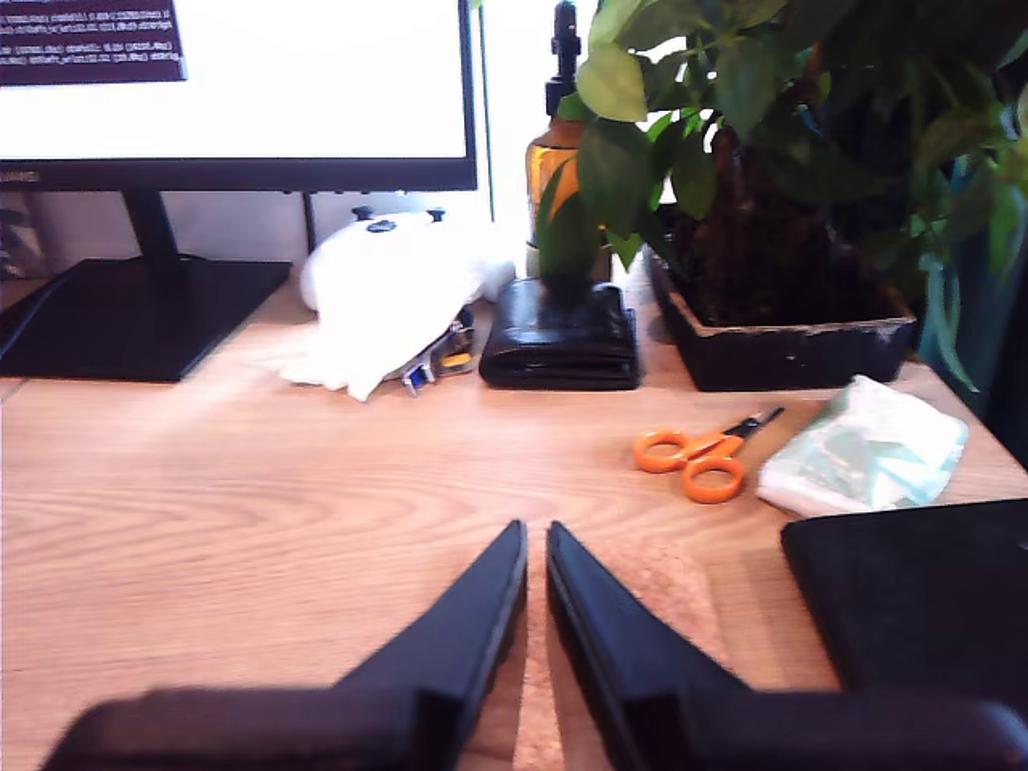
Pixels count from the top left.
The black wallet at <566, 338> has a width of 89 millimeters.
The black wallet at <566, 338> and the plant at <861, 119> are 193 millimeters apart.
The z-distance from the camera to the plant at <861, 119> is 379 millimeters.
